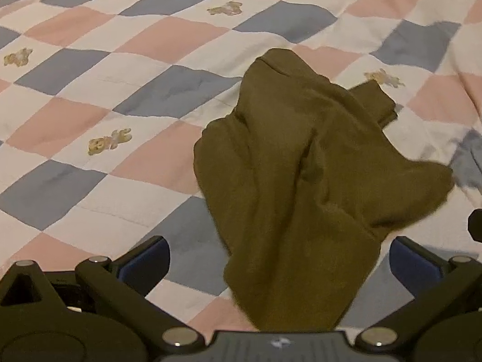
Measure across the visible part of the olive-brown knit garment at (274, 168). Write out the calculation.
True span ≈ 27.3 cm
Opposite edges: (218, 119), (377, 257)
Span in the image = √((377 − 218)² + (257 − 119)²) = 211 px
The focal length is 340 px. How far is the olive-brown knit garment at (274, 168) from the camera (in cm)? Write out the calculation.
Distance = focal length × true span / span in the image = 340 × 27.3 / 211 = 44.0 cm
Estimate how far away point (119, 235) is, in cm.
40.9
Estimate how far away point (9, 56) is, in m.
0.548
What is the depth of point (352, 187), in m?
0.454
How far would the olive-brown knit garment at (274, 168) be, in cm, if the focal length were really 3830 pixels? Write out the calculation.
Distance = focal length × true span / span in the image = 3830 × 27.3 / 211 = 495.5 cm
